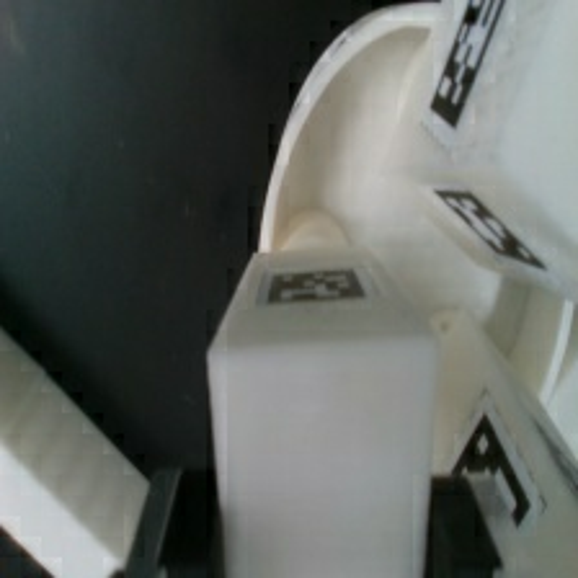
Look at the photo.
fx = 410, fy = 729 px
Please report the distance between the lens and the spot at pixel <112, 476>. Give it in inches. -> 7.0 inches
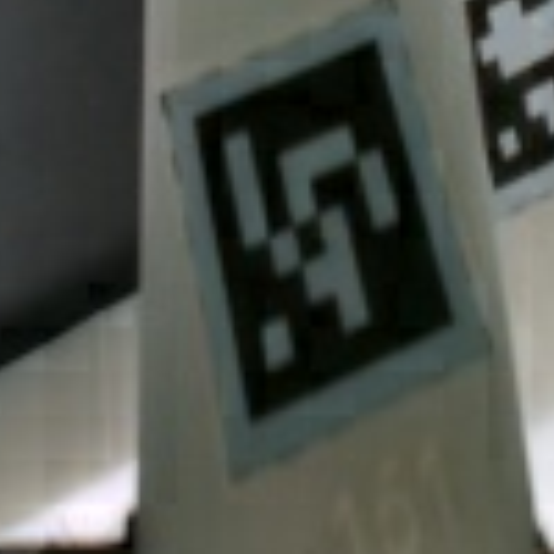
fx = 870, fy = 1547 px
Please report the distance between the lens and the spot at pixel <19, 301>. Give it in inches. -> 9.3 inches
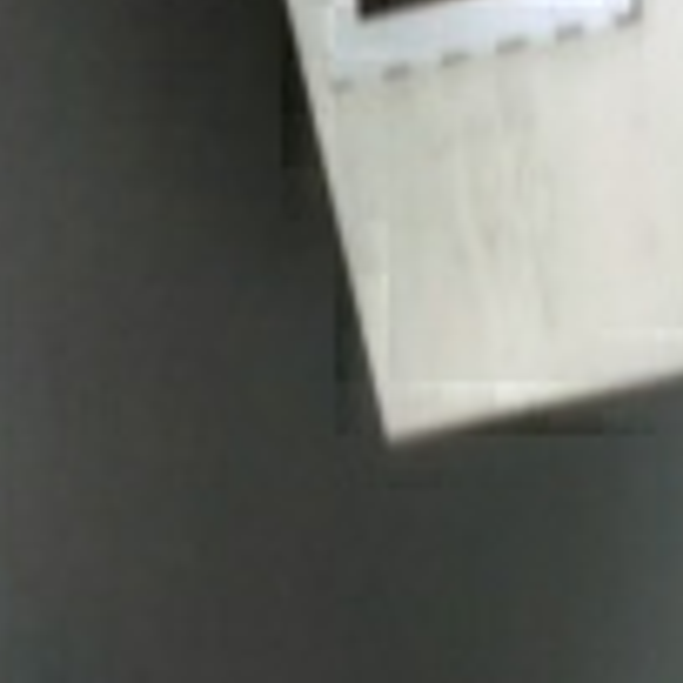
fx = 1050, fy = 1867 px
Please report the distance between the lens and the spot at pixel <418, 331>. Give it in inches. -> 3.5 inches
